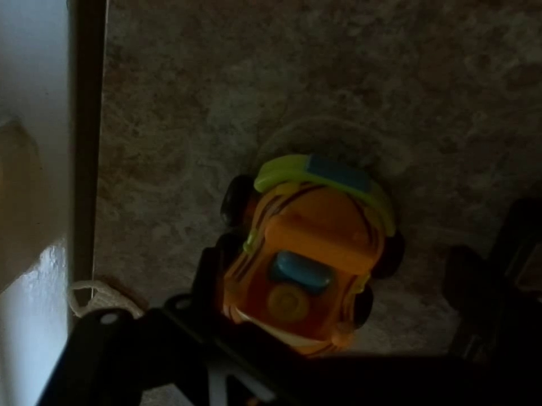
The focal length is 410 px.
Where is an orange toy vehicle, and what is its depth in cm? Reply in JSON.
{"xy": [322, 241], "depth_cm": 17.5}
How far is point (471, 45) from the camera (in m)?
0.18
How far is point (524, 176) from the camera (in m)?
0.20
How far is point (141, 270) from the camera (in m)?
0.29
